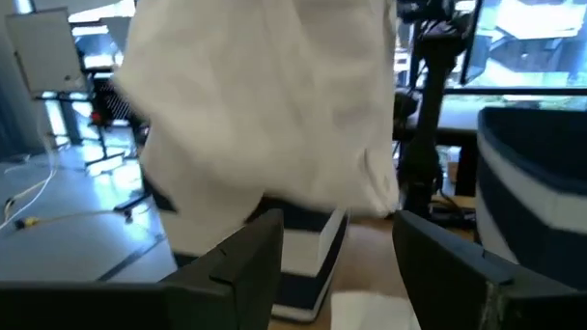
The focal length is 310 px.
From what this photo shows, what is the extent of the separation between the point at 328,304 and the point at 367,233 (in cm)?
22.9

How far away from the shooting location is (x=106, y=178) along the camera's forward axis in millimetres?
3902

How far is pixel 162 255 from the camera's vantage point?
7.758 ft

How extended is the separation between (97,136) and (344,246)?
16.254 feet

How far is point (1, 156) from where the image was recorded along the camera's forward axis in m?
4.391

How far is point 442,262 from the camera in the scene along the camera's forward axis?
0.231 ft

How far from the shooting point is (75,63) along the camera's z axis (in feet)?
12.422

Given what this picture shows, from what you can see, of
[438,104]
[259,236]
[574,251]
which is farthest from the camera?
[438,104]

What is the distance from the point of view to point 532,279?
5.8 centimetres

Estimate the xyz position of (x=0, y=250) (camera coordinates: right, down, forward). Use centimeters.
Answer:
(-230.8, 67.5, 249.4)

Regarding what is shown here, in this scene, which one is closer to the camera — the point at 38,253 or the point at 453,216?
the point at 453,216

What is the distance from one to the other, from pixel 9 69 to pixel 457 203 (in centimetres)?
559.0

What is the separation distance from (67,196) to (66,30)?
1.913 meters

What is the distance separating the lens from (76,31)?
372.1cm

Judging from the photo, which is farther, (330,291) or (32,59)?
(32,59)

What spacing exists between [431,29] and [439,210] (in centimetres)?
40.2

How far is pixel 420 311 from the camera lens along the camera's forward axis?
0.082 m

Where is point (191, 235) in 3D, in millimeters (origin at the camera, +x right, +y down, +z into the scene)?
(-143, 100, 440)

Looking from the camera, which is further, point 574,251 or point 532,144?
point 532,144

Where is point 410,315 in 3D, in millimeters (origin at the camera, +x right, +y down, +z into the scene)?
(139, 177, 359)

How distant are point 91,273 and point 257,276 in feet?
8.619

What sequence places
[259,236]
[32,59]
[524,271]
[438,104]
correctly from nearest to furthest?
[524,271] < [259,236] < [438,104] < [32,59]

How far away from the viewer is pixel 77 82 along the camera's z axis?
391.7 centimetres
